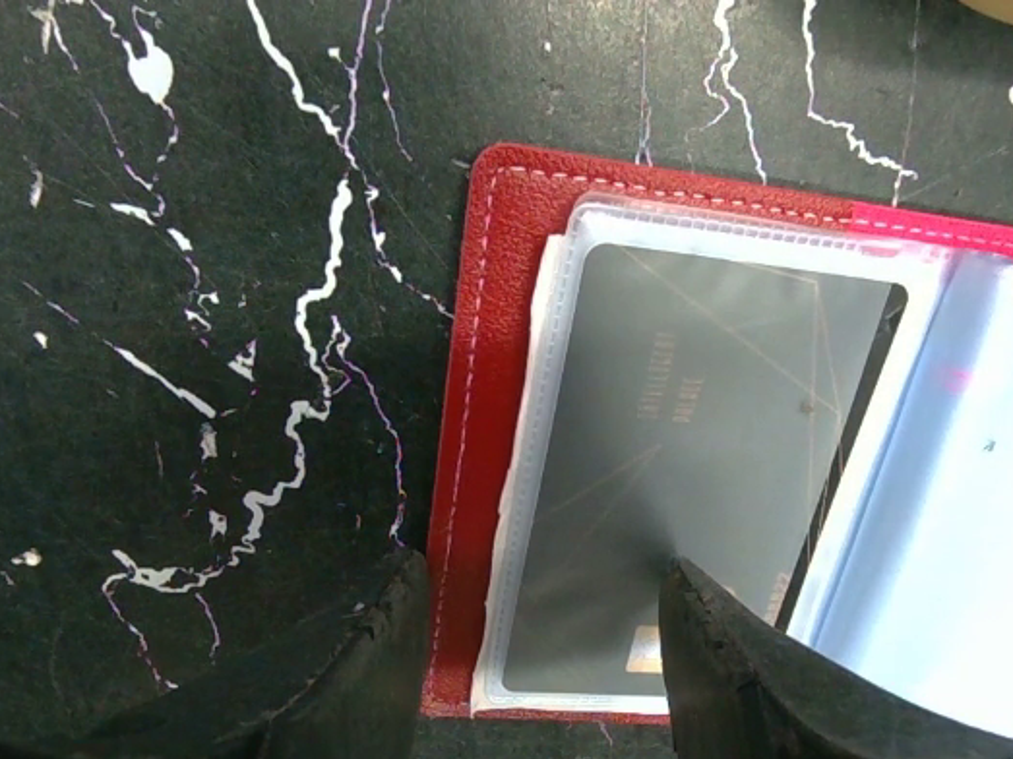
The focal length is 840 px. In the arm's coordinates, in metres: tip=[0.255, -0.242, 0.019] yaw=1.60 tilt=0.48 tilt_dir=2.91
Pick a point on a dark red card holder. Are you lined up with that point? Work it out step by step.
Dark red card holder: at (531, 182)
Where the gripper would land: (540, 572)
Error right in the image ≈ -0.001 m
Error up in the image ≈ 0.066 m
Image right, in the arm's axes = (cos(yaw), sin(yaw)) = (cos(1.60), sin(1.60)) = (-0.029, 1.000)
Image up, in the arm's axes = (-sin(yaw), cos(yaw)) = (-1.000, -0.029)
Move = error right × image right + error up × image up = -0.001 × (-0.029, 1.000) + 0.066 × (-1.000, -0.029) = (-0.066, -0.003) m
Goal = tip + move = (0.255, -0.242) + (-0.066, -0.003) = (0.189, -0.245) m
Length of the move = √((-0.066)² + (-0.003)²) = 0.066 m
Lined up (within 0.02 m)? 0.066 ≥ 0.02, so no
